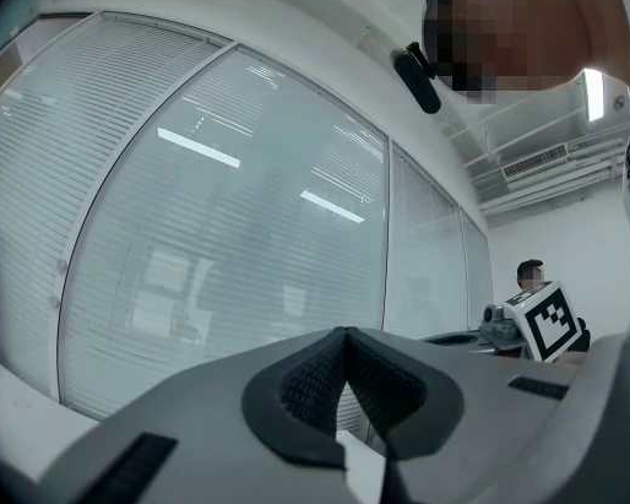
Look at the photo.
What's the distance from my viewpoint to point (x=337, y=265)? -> about 66.0cm
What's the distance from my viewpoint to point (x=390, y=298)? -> about 74.5cm
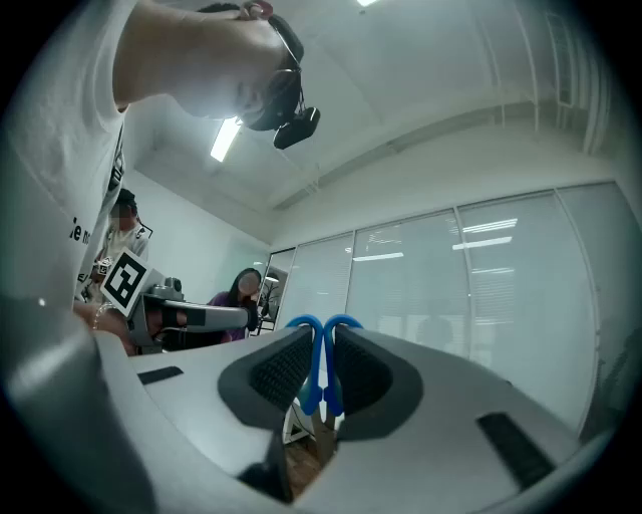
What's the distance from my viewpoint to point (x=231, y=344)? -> about 6.6cm
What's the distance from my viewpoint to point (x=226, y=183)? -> about 242.7cm
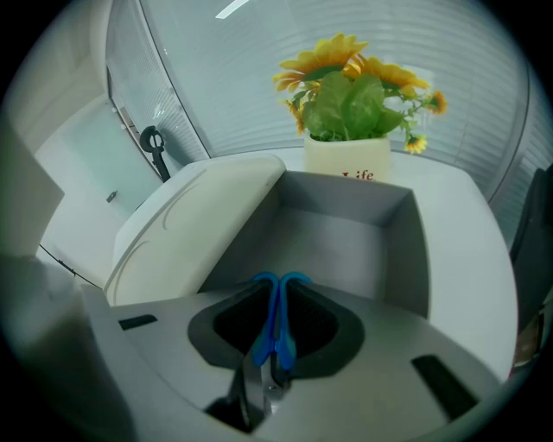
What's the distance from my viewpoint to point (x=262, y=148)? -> about 41.0cm
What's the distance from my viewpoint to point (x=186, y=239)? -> about 9.0cm
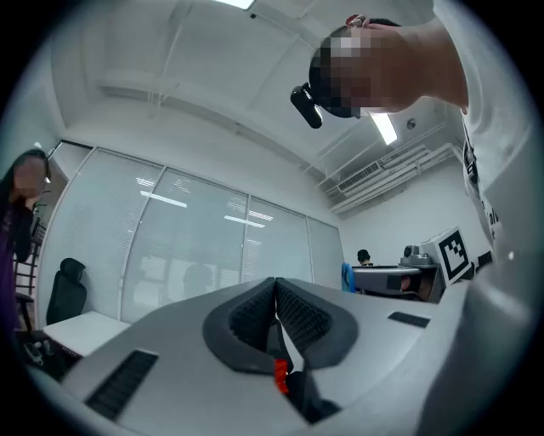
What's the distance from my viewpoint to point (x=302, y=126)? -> about 172.8cm
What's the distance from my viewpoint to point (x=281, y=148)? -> about 217.5cm
